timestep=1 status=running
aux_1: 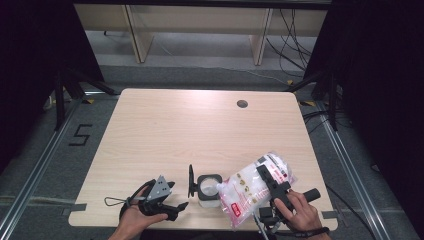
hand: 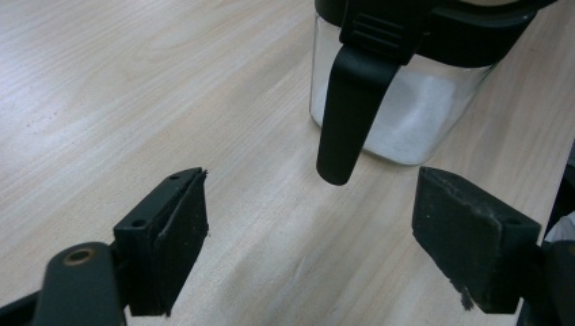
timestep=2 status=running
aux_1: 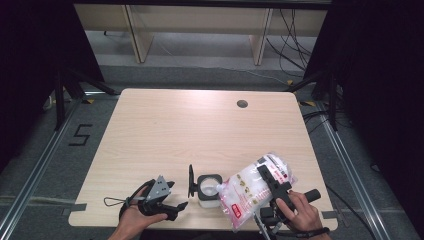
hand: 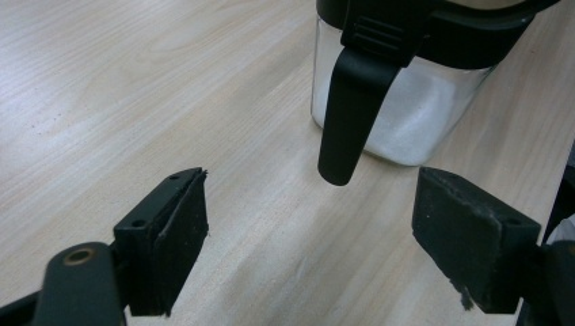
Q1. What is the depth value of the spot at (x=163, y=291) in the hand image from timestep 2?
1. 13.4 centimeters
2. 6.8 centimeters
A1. 2.

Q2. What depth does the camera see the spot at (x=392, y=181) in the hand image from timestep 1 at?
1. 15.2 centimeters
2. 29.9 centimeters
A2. 1.

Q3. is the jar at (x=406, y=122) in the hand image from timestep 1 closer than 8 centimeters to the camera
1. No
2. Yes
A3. 1.

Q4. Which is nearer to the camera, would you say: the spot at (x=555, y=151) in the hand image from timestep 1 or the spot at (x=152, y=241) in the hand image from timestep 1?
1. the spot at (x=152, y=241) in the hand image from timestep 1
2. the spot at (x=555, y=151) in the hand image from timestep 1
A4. 1.

